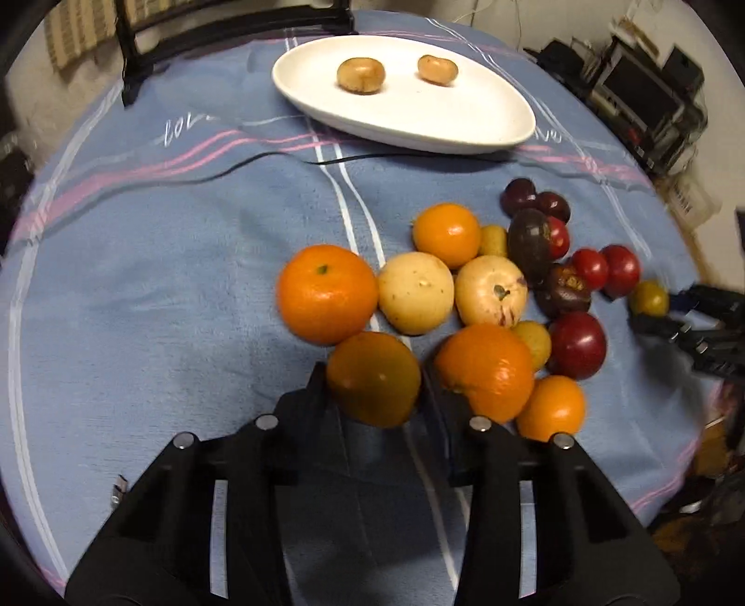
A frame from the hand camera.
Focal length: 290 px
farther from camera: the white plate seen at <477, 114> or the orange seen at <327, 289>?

The white plate

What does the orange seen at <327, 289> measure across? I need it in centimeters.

4.1 cm

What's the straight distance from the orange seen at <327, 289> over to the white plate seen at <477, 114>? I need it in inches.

9.8 in

